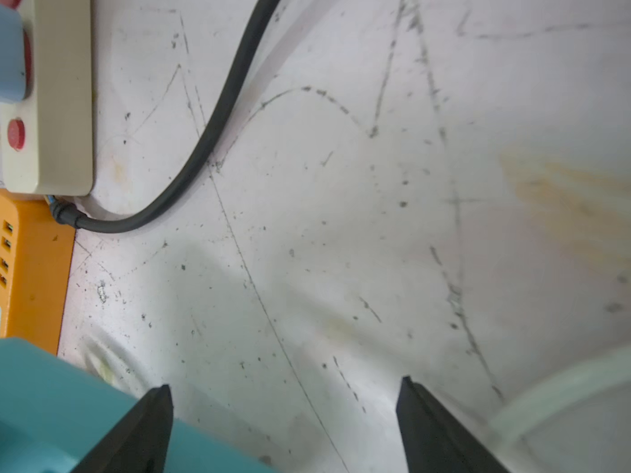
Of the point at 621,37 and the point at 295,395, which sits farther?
the point at 295,395

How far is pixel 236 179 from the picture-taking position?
135 millimetres

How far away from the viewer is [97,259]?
0.174 m

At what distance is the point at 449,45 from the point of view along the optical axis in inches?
4.08

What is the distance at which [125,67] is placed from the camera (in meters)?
0.158

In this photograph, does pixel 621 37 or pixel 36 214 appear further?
pixel 36 214

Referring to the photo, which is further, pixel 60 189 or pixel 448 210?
pixel 60 189

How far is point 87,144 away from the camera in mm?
165

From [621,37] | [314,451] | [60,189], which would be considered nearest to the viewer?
[621,37]

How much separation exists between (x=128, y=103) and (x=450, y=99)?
0.531ft

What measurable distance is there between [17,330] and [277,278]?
7.02 inches

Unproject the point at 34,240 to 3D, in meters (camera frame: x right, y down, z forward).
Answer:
(-0.167, 0.003, 0.160)

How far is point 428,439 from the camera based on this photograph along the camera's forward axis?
8.3cm

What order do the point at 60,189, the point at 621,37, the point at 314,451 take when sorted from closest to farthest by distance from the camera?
the point at 621,37 < the point at 314,451 < the point at 60,189

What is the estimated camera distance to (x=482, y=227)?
0.339 ft

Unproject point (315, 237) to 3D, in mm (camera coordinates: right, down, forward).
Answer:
(-1, 0, 123)

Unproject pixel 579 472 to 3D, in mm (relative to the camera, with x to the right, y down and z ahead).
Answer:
(76, 64, 98)

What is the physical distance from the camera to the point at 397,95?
0.110 meters

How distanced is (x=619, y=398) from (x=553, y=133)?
0.234ft

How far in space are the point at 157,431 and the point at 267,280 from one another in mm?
65

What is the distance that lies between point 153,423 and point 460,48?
0.460 feet

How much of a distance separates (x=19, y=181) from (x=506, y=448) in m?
0.251

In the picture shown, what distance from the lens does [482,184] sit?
4.04 inches
